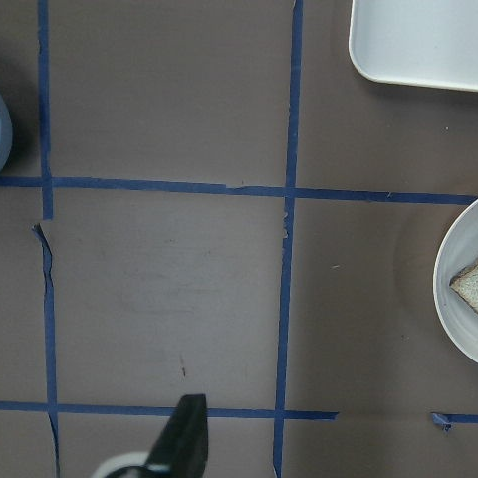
(1) left or right of the gripper, the plate at column 465, row 330?
[A] right
[B] left
Solution: [A] right
(2) How far forward until the jaws are level with the plate at column 465, row 330?
[A] 32 centimeters
[B] 22 centimeters
Solution: [A] 32 centimeters
